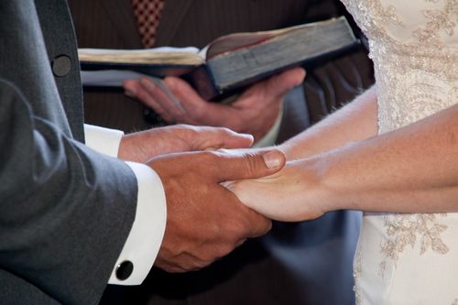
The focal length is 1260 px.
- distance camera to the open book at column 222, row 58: 1.31 m
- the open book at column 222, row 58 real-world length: 0.29 m
